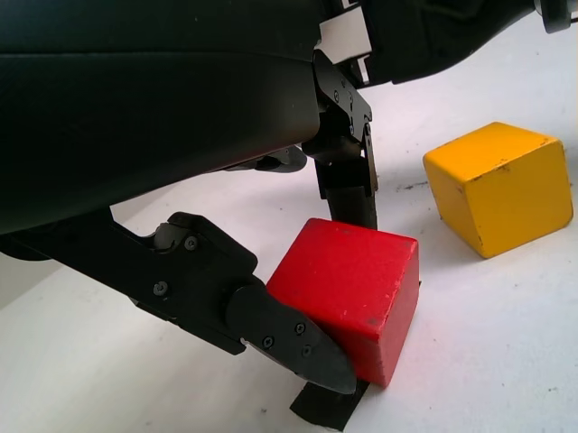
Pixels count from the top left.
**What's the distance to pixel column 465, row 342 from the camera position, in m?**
0.157m

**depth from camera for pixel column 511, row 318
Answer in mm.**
160mm

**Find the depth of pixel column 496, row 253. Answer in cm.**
18.2cm

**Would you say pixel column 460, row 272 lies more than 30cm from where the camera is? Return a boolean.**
false

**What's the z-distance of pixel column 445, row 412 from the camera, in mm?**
139mm

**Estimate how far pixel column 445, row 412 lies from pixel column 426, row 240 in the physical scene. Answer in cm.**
9.7cm

